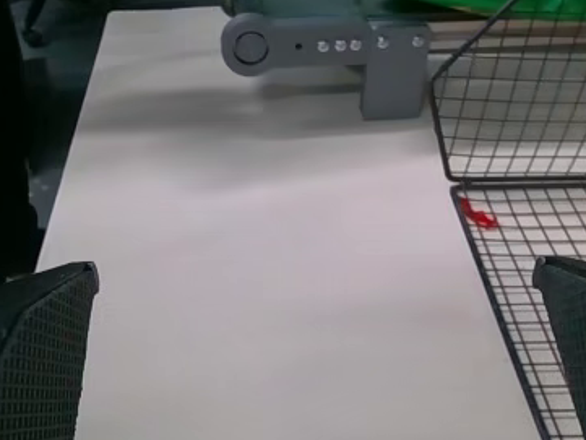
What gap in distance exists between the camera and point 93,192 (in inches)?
15.49

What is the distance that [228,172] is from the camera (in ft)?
1.350

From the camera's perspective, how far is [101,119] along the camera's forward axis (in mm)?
462

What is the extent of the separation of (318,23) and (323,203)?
0.397 feet

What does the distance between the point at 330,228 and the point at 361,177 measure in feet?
0.177

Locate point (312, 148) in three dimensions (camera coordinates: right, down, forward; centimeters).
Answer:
(1.3, -4.8, 43.4)

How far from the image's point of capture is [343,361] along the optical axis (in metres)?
0.295

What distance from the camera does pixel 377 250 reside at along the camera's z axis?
1.163 ft

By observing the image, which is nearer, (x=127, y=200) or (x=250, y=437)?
(x=250, y=437)

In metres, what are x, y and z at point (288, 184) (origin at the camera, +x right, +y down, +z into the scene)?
(-0.003, -0.022, 0.402)

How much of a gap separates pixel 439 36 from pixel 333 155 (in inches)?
4.24

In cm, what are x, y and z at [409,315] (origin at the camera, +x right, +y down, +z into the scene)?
(5.7, 4.7, 31.7)

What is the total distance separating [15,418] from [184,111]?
420 mm

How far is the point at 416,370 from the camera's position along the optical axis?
0.954 feet

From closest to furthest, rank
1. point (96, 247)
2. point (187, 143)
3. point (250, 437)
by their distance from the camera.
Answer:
point (250, 437) < point (96, 247) < point (187, 143)

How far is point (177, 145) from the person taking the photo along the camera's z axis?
0.435 meters

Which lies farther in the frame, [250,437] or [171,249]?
[171,249]

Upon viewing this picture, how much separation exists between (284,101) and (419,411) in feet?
0.899

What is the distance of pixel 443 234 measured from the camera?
36.7cm

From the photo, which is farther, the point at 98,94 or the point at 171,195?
the point at 98,94

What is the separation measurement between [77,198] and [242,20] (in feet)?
0.504

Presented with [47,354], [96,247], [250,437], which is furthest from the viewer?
[96,247]

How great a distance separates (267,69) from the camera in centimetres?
42.6
